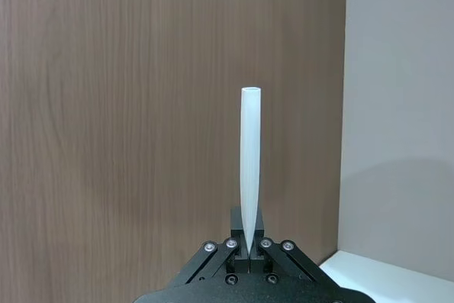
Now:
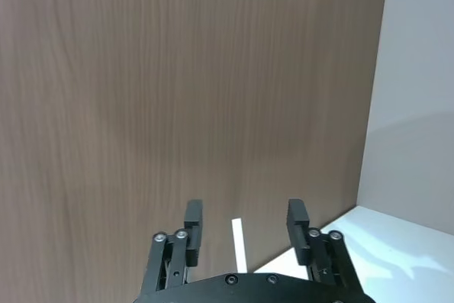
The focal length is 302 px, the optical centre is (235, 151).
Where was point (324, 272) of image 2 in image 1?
on the gripper
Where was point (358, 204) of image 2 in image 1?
[339, 248]
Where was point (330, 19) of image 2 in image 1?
[295, 82]
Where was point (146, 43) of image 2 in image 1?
[128, 119]
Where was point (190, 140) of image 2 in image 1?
[170, 203]
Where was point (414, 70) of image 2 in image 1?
[376, 121]
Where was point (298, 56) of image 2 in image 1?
[268, 117]
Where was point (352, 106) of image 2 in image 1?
[324, 156]
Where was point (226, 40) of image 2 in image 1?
[201, 110]
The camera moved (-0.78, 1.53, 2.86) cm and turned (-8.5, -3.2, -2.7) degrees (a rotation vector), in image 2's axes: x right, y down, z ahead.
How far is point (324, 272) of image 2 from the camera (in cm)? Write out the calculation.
In image 1: it moves with the camera, so can't triangulate
Depth by eye ≈ 12.4 cm
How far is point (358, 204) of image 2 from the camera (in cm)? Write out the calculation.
In image 1: (339, 248)
Lens distortion: small
Corrected for the turn = (339, 248) rotated by (8.5, 3.2, 2.7) degrees = (350, 207)
Shift in x = 350 − 358 = -8 px, too small to triangulate
Depth by eye ≈ 73.6 cm
